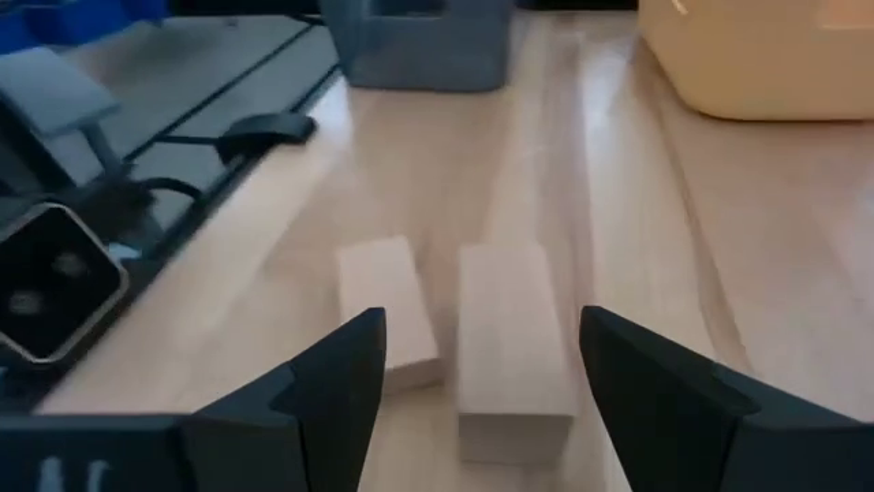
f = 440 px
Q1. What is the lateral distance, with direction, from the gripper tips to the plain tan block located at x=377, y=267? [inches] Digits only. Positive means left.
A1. 1.3

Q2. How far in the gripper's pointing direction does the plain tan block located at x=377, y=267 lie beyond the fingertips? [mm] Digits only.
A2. 58

